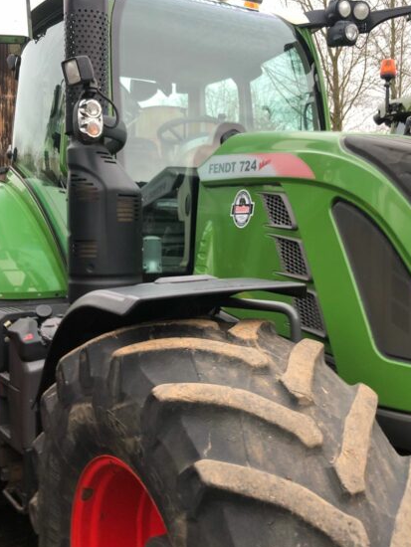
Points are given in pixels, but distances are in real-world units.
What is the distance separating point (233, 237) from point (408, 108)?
18.1 feet

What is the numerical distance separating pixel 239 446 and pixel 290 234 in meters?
0.92

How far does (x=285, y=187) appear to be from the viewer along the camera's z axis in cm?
219

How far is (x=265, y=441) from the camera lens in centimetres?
144

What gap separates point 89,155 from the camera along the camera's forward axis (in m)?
2.23

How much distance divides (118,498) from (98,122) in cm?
107

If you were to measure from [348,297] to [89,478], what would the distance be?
2.74ft

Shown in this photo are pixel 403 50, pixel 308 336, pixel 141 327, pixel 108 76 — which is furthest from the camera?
pixel 403 50

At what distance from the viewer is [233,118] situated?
2.97m

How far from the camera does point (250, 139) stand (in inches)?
93.5

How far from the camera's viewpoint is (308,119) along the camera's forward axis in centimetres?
315

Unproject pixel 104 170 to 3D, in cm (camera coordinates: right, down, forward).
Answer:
(-30, -31, 223)

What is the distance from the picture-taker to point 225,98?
297cm

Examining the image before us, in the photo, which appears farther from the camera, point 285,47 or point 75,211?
point 285,47

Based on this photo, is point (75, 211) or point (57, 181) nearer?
point (75, 211)

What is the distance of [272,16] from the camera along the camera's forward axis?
3133mm

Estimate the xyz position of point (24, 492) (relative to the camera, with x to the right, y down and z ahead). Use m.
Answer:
(-0.58, 0.71, 2.42)

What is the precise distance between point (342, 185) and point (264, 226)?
34 cm

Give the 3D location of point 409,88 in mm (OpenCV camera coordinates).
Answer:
(3837, -3492, 13715)

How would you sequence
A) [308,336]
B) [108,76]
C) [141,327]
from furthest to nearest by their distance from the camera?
[108,76] → [308,336] → [141,327]

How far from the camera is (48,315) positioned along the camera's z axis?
2672 mm

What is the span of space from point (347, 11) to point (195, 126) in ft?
2.70

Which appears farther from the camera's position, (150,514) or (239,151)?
(239,151)
